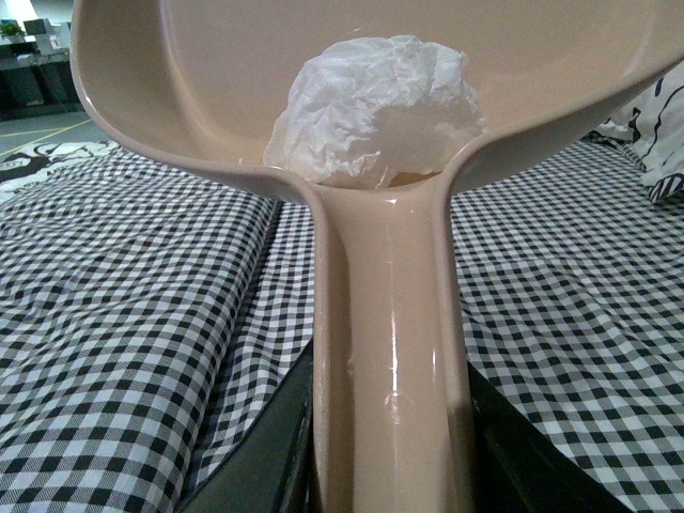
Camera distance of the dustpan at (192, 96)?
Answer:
That's 19.9cm.
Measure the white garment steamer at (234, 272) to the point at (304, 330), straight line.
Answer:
I can't find the white garment steamer in this picture.
